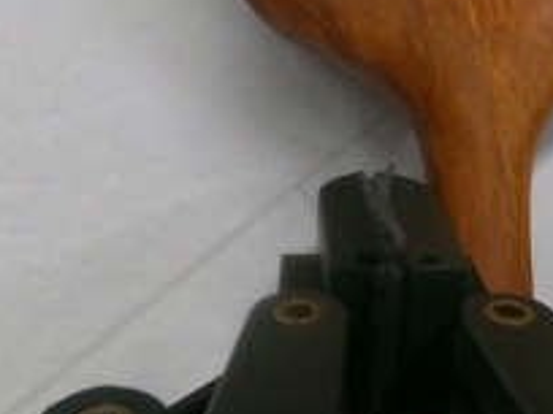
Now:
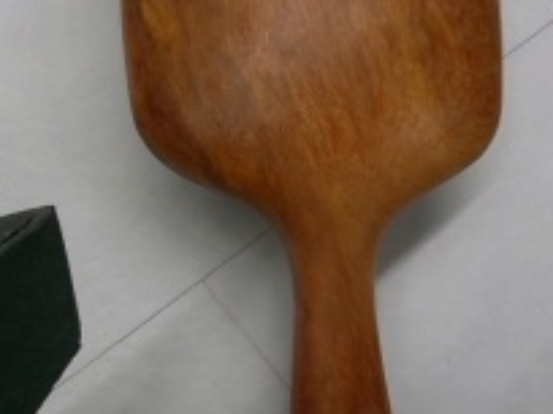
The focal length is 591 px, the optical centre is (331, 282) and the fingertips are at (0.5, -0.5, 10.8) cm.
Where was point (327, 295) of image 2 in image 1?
[479, 204]
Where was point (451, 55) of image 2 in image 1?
out of view
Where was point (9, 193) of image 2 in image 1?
[52, 75]
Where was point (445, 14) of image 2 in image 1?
out of view
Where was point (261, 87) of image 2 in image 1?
out of view
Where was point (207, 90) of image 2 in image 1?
out of view
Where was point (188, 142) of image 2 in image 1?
out of view
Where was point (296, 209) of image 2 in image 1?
[448, 89]
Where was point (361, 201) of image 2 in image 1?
[531, 80]
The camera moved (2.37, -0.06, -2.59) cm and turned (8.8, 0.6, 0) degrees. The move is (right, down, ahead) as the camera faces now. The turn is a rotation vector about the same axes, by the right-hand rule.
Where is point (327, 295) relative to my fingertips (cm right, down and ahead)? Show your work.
Match in image 1: (479, 204)
Lens distortion: small
Without the rotation = (479, 204) rotated by (-8.8, -0.6, 0) degrees = (471, 295)
Shift in x = 471 − 327 = 144 px
Pixels from centre = 471 − 331 = 140 px
Depth = (focal length × move right − pixels from centre × move ahead) ÷ shift = (591 × 2.37 − 140 × (-2.59)) ÷ 144 = (1400.67 − (-362.6)) ÷ 144 = 1763.27 ÷ 144 = 12.2 cm
Right of the camera = (x − centre x) × depth ÷ focal length = (327 − 331) × 12.2 ÷ 591 = -0.1 cm
Down from the camera = (y − centre y) × depth ÷ focal length = (295 − 282) × 12.2 ÷ 591 = 0.3 cm
From the fingertips = (right, down, depth) − fingertips = (-0.1, 0.3, 12.2) − (0.5, -0.5, 10.8) = (-0.6, 0.8, 1.4) cm
Between the fingers? maybe
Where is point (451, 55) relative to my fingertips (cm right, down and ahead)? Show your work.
Match in image 1: out of view, so can't triangulate
Estimated depth ≈ 12.2 cm
Right of the camera = (x − centre x) × depth ÷ focal length = (451 − 331) × 12.2 ÷ 591 = 2.5 cm
Down from the camera = (y − centre y) × depth ÷ focal length = (55 − 282) × 12.2 ÷ 591 = -4.7 cm
From the fingertips = (right, down, depth) − fingertips = (2.5, -4.7, 12.2) − (0.5, -0.5, 10.8) = (2.0, -4.2, 1.4) cm
Between the fingers? no
